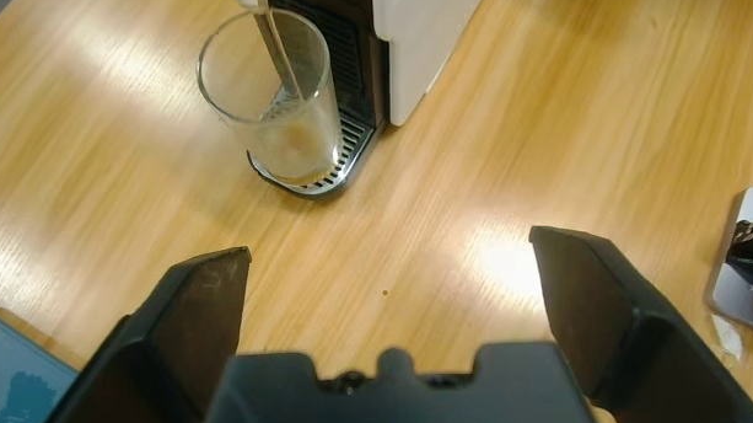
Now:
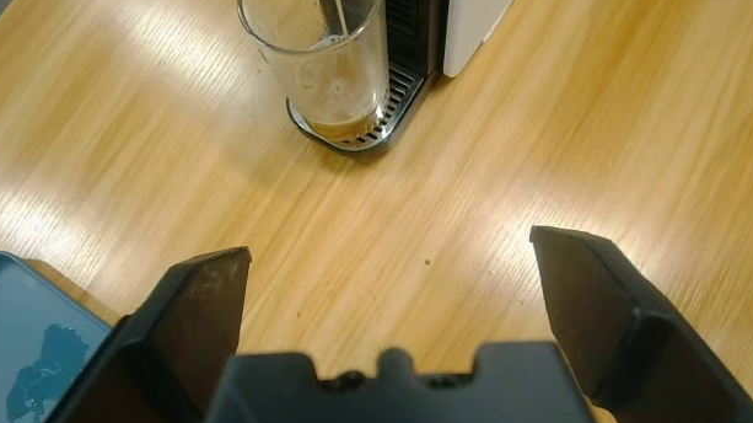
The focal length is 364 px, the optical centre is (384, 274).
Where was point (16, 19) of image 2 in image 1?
out of view
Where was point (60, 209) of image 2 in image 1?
[24, 256]
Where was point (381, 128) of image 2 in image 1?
[336, 173]
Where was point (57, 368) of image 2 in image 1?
[23, 415]
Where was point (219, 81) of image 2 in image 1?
[180, 130]
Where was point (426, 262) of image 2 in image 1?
[384, 292]
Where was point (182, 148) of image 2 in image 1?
[146, 193]
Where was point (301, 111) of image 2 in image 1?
[261, 161]
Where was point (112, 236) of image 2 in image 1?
[77, 281]
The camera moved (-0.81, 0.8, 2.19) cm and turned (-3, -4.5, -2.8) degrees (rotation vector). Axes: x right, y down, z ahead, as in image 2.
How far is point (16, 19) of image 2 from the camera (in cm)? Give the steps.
In image 1: out of view, so can't triangulate
Estimated depth ≈ 32.3 cm
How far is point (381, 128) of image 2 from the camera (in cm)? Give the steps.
In image 1: (336, 173)
Lens distortion: small
Corrected for the turn = (336, 173) rotated by (3, 4.5, 2.8) degrees = (370, 151)
Parallax in y = 151 - 128 = 23 px
Pixels from centre = 151 - 274 = -123 px
Depth = (focal length × move down - pixels from centre × move ahead) / parallax = (364 × 0.8 - (-123) × 2.19) / 23 = (291.2 - (-269.37)) / 23 = 560.57 / 23 = 24.4 cm
